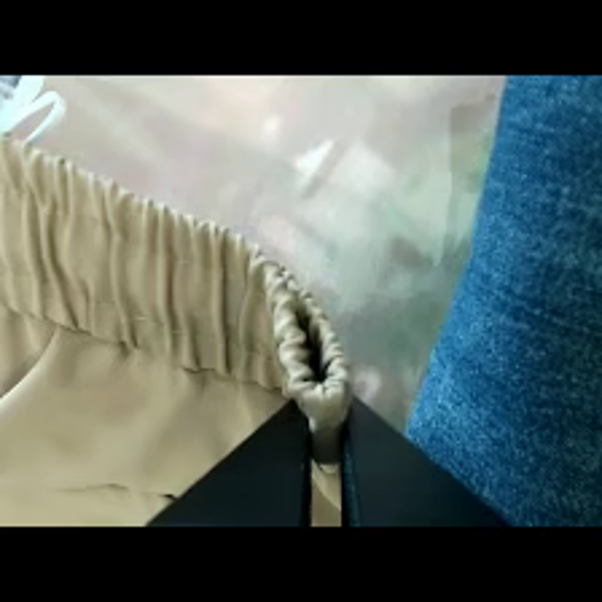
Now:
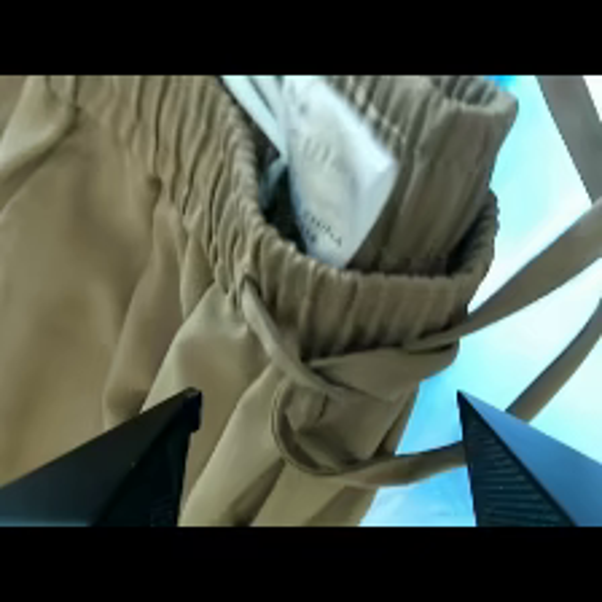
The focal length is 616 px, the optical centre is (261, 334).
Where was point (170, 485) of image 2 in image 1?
on the gripper
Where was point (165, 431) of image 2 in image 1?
on the gripper
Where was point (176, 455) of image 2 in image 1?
on the gripper
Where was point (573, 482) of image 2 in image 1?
on the gripper
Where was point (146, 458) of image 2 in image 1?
on the gripper
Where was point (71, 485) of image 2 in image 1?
on the gripper
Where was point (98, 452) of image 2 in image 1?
on the gripper
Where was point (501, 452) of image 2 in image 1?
on the gripper
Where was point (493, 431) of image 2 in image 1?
on the gripper
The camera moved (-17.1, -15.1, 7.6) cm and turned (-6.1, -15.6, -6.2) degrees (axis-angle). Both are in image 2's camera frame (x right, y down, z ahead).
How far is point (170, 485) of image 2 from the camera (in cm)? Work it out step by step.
In image 1: it moves with the camera, so can't triangulate
Estimated depth ≈ 14.9 cm
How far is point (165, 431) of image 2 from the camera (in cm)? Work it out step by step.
In image 1: it moves with the camera, so can't triangulate
Estimated depth ≈ 14.1 cm
